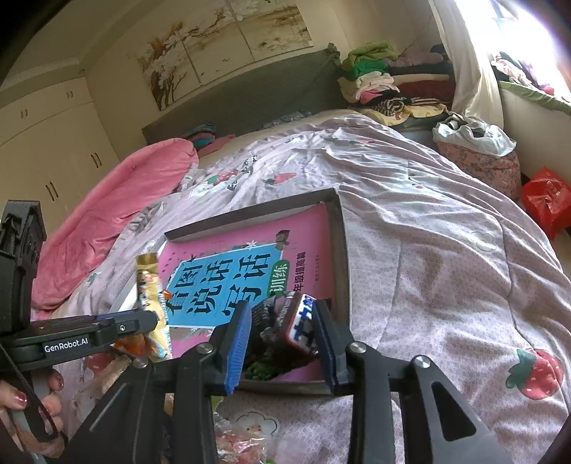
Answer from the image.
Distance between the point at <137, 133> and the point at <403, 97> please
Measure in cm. about 277.4 cm
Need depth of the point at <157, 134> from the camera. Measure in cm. about 191.5 cm
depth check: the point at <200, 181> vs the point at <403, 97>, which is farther the point at <403, 97>
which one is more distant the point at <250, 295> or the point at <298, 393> the point at <250, 295>
